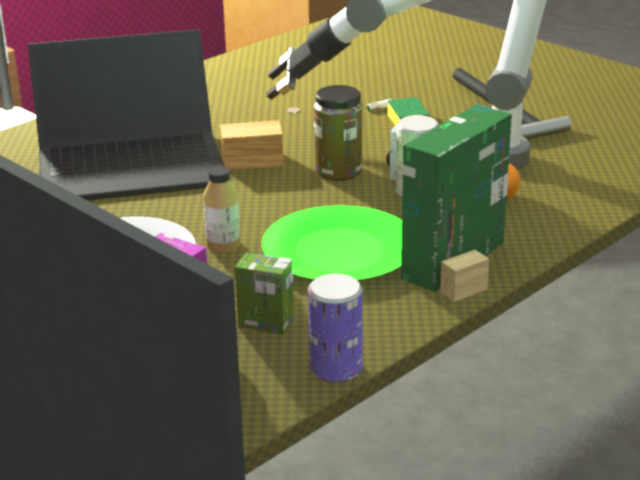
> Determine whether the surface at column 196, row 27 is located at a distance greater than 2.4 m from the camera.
Yes
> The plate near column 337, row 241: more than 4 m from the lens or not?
No
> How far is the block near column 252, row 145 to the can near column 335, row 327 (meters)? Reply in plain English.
Estimated: 0.64 m.
